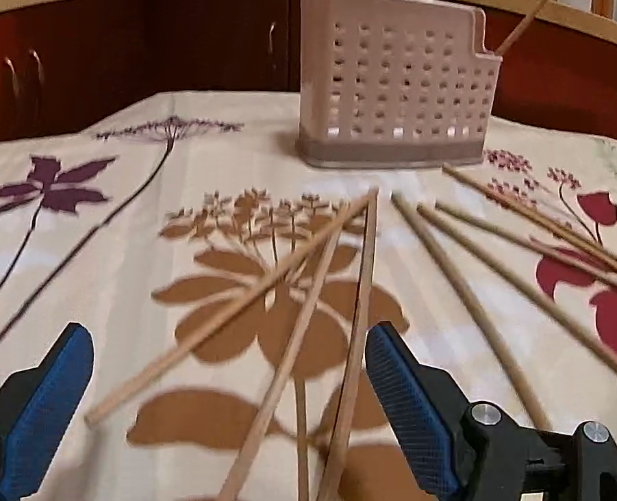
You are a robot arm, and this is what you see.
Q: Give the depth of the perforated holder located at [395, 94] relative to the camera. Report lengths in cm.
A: 32.0
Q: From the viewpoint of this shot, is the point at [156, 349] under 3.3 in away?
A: no
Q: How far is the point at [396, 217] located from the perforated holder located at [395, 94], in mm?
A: 105
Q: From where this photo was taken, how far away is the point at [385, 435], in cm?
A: 15.7
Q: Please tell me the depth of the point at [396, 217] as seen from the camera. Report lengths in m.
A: 0.293
